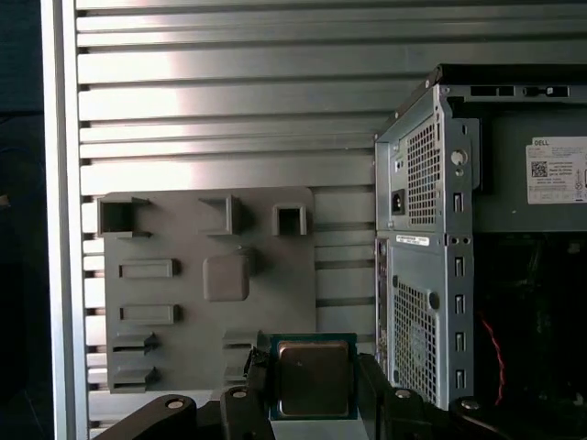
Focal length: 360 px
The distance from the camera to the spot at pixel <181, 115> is 38.3 cm.
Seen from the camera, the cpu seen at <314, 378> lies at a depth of 14.7 cm.
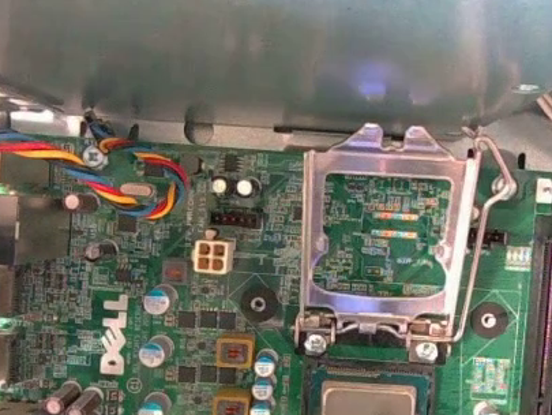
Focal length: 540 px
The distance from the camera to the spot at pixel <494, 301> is 16.9 cm.
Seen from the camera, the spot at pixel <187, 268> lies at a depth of 17.6 cm.
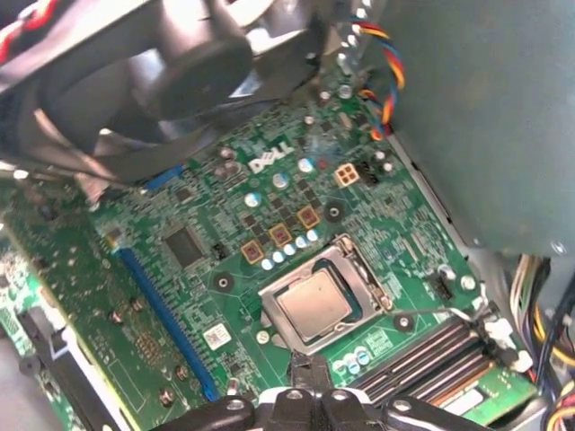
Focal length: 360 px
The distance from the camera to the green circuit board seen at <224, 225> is 20.5 cm.
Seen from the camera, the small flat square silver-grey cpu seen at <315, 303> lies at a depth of 19.8 cm.
